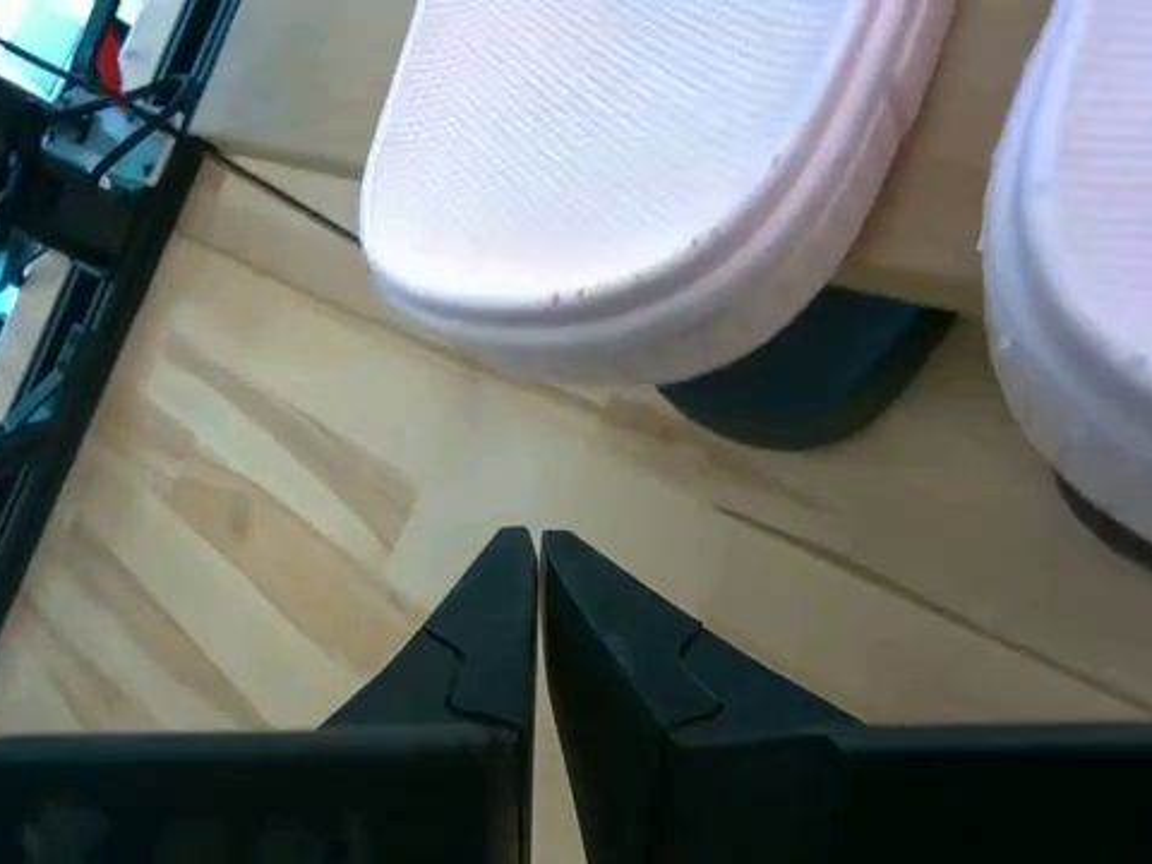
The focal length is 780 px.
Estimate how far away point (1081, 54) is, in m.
0.066
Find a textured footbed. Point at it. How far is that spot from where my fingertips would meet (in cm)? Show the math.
Where the fingertips would meet: at (554, 563), depth ≈ 10.9 cm
Textured footbed: at (634, 152), depth ≈ 9.0 cm
Forward = object depth - fingertip depth = 9.0 - 10.9 = -1.9 cm
Right of the fingertips ≈ 0.8 cm
Down from the fingertips ≈ -5.1 cm
Straight-line distance = sqrt(forward^2 + right^2 + down^2) = sqrt((-1.9)^2 + 0.8^2 + (-5.1)^2) = 5.5 cm
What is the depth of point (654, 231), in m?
0.086
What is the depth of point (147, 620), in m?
0.423
